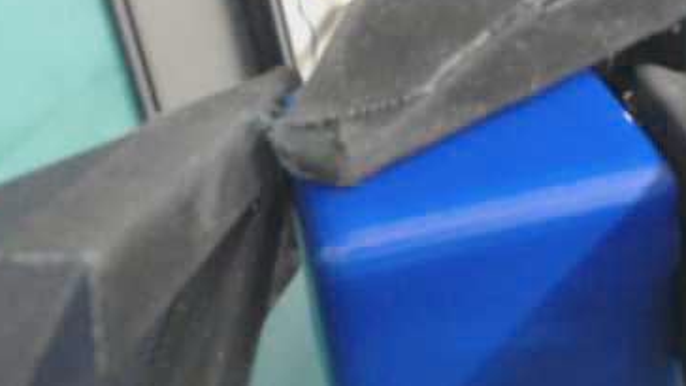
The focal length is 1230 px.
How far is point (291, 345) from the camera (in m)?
0.723
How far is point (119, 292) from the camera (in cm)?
9.8
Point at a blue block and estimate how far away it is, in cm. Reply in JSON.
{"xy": [496, 275], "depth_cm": 12.3}
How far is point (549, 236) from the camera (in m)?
0.123
